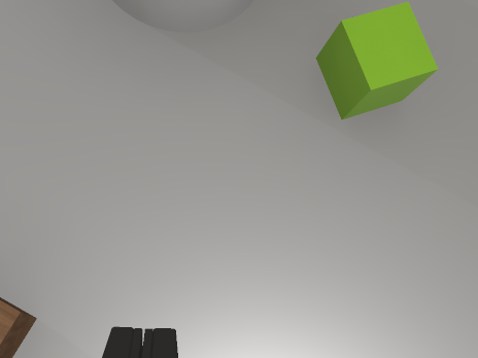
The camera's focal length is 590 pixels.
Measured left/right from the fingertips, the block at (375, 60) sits 7.7 centimeters right.
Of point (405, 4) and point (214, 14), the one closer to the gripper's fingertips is point (214, 14).
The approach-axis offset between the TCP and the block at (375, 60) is 6.1 centimeters.
